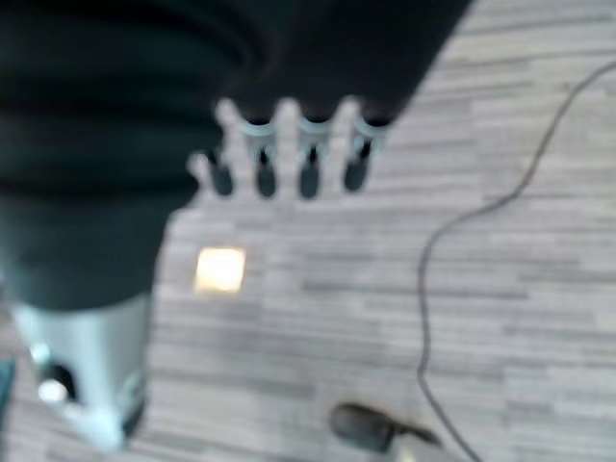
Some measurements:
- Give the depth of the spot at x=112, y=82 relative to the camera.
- 8.6 centimeters.
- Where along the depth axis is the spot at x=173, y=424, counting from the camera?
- 68.5 centimeters.
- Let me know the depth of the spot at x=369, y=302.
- 65.5 centimeters.
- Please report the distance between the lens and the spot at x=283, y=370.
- 65.8 centimeters.
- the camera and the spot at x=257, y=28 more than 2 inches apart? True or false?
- True.
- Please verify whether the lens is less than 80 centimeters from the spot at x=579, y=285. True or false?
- True.
